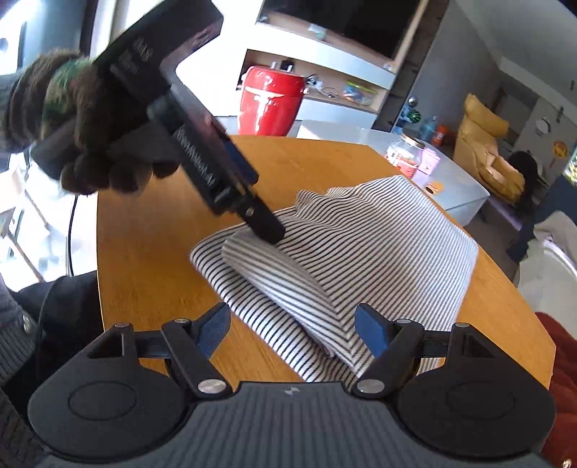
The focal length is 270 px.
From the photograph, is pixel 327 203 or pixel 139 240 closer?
pixel 139 240

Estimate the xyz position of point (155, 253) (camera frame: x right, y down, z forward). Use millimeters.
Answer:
(-111, 7, 200)

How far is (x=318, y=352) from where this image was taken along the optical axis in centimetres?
16.8

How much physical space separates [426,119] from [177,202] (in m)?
4.181

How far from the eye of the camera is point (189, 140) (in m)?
0.136

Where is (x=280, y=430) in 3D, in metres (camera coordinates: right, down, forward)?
(-0.002, 0.037, 0.044)

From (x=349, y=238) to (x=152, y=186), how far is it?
21.7 centimetres

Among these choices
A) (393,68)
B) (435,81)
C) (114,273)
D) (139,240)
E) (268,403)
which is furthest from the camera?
(435,81)

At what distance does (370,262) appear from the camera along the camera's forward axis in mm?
255

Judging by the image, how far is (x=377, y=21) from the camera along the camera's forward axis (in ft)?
6.255

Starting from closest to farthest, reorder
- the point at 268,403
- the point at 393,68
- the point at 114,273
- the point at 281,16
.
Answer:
the point at 268,403, the point at 114,273, the point at 281,16, the point at 393,68

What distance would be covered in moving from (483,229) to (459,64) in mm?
2955

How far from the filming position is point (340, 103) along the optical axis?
2.551m

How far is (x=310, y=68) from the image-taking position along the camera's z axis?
217.2cm

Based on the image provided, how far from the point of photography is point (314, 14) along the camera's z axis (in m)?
1.640

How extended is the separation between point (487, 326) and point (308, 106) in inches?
95.40

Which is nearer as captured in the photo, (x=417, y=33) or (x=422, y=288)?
(x=422, y=288)

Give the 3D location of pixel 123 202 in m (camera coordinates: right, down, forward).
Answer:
(-0.167, -0.042, 0.227)

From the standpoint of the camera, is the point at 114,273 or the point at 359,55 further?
the point at 359,55

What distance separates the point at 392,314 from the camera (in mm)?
221

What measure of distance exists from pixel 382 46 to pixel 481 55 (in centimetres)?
277.6

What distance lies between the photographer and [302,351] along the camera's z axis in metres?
0.166

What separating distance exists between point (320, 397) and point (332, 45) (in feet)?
8.799
